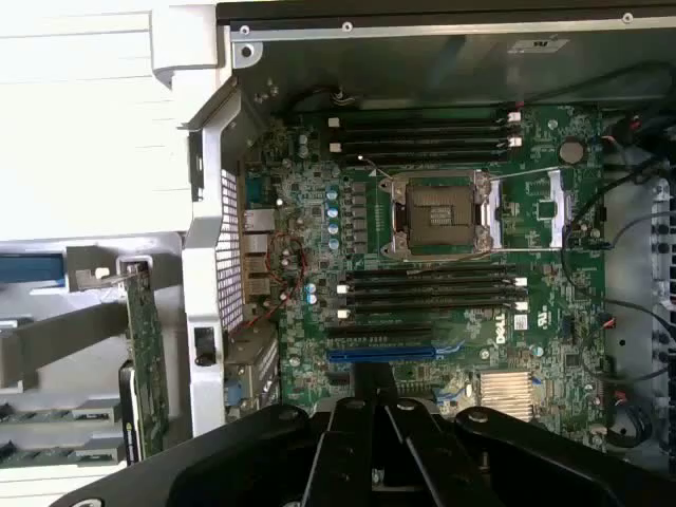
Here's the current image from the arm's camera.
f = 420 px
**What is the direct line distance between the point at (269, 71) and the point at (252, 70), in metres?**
roughly 0.047 m

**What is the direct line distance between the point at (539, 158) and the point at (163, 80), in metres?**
roughly 0.304 m

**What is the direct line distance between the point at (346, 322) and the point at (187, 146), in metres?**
roughly 0.204 m

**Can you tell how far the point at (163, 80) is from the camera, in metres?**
roughly 0.216 m

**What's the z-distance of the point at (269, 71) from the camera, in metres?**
roughly 0.255 m

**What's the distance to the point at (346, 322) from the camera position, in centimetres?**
roughly 36.4 cm

